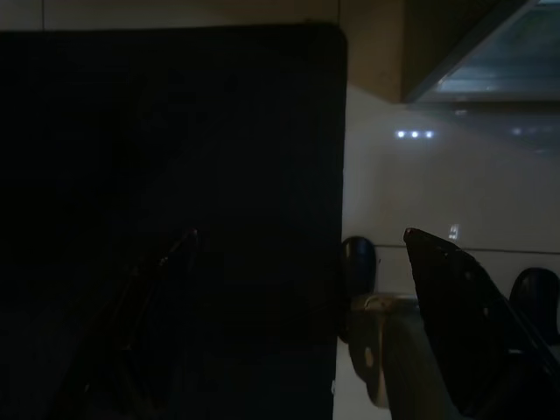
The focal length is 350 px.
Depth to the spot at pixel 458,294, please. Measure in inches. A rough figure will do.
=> roughly 3in
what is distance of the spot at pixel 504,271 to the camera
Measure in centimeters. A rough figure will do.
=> roughly 63cm
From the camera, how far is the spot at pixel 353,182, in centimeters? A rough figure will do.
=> roughly 65cm
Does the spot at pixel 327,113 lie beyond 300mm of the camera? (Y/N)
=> Y
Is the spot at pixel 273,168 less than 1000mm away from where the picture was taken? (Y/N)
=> Y
